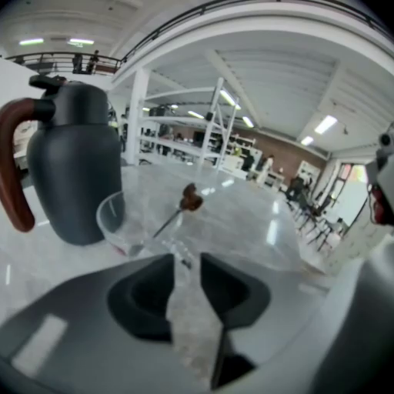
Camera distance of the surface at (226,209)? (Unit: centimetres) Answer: 34.2 centimetres.
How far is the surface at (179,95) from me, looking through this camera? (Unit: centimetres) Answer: 140.8 centimetres.
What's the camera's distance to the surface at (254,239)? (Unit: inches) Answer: 9.8 inches.
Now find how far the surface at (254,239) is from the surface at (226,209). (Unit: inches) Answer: 4.7 inches.
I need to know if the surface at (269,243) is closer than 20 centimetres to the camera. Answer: No.
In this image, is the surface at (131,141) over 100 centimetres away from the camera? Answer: Yes.
